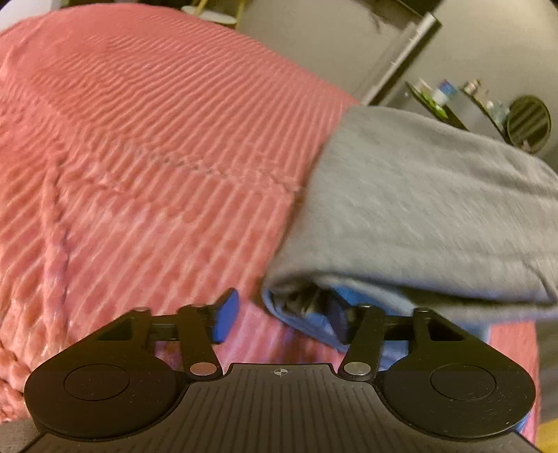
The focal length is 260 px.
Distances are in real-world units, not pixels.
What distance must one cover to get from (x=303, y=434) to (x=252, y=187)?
0.666 feet

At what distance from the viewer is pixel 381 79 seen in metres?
1.30

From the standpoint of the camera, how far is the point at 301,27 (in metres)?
1.44

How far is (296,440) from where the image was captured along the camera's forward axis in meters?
0.04

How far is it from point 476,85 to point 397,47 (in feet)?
1.98

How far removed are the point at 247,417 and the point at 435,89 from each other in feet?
6.37

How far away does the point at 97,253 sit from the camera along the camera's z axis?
0.13 metres

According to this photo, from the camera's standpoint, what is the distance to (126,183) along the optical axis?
16.4cm

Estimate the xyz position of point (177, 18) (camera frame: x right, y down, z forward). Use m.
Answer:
(-0.228, -0.464, 0.395)

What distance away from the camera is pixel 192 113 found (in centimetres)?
24.4

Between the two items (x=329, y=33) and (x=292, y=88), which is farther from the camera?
(x=329, y=33)

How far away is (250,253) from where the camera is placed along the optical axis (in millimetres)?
191

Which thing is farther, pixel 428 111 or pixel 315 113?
pixel 428 111

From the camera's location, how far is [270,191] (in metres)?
0.23

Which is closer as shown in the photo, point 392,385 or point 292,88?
point 392,385

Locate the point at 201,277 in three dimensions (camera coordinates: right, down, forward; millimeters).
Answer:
(-51, 31, 160)

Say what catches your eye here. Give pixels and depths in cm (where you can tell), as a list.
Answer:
- folded pants (419, 209)
- bed (157, 138): 20.2 cm

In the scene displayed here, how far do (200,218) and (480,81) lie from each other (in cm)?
198.9
